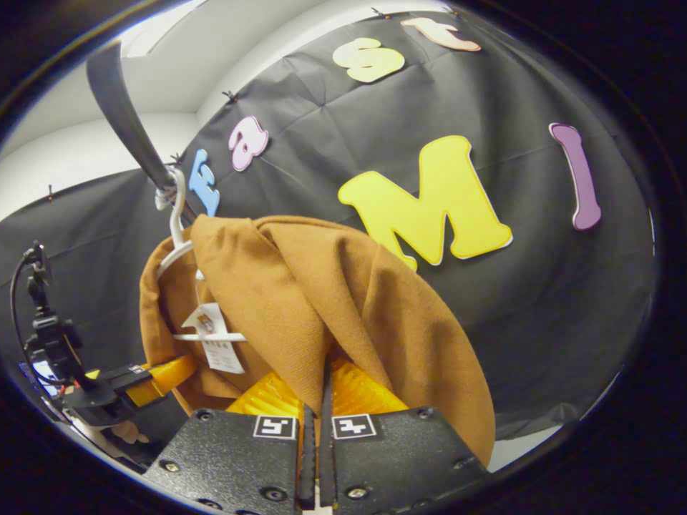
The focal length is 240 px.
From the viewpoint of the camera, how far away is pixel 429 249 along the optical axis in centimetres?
48.8

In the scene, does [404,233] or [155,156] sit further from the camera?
[404,233]

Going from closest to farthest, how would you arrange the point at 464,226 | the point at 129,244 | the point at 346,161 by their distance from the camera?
the point at 464,226, the point at 346,161, the point at 129,244

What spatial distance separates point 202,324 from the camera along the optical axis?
0.143 meters

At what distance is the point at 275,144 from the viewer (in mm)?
636

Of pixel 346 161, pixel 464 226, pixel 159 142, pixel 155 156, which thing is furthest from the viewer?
pixel 159 142

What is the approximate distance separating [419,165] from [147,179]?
127.4cm

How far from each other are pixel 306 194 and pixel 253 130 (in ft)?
1.274

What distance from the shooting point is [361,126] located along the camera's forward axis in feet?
1.666

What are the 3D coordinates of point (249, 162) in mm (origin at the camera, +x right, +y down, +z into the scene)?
(-318, -385, 695)

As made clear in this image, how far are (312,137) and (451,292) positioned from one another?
58.7cm

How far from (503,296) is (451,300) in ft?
0.429

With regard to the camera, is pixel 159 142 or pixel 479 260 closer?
pixel 479 260

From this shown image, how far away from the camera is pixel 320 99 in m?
0.541

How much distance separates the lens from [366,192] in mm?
527

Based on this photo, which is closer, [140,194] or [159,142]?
[140,194]

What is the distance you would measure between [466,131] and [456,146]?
0.060 meters

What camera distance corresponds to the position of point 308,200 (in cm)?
61.1

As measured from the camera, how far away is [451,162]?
0.421 meters

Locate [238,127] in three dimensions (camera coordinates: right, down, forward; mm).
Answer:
(-386, -582, 693)

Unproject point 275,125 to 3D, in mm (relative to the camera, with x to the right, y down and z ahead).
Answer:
(-209, -500, 622)

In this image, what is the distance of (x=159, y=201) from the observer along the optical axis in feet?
0.560

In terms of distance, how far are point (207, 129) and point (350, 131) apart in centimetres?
75.4
